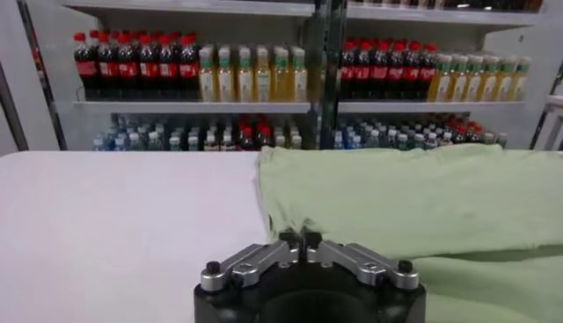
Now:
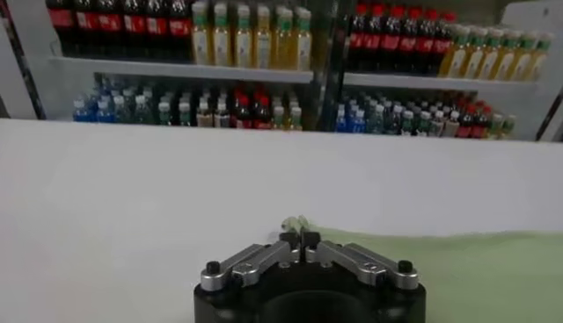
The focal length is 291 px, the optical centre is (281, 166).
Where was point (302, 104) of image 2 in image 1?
[302, 133]
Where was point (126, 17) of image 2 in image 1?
[141, 64]
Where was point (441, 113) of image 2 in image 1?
[434, 135]
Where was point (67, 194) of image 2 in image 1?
[105, 204]
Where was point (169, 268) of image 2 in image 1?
[186, 251]
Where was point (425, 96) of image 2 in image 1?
[418, 120]
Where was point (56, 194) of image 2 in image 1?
[97, 204]
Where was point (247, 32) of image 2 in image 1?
[248, 70]
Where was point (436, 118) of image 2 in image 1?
[430, 140]
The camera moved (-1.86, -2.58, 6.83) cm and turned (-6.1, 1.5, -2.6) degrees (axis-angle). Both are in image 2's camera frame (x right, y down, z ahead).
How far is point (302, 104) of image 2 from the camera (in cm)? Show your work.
Same point in image 1: (302, 133)
Lens distortion: small
Without the rotation = (302, 133) rotated by (6.1, -1.5, 2.6) degrees = (297, 102)
Parallax in x = 297 - 302 = -5 px, too small to triangulate
Depth by eye ≈ 121.7 cm
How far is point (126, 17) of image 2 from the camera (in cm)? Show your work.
Same point in image 1: (141, 64)
Lens distortion: small
Without the rotation = (141, 64) rotated by (6.1, -1.5, 2.6) degrees = (131, 19)
Parallax in x = 131 - 126 = 5 px, too small to triangulate
Depth by eye ≈ 92.6 cm
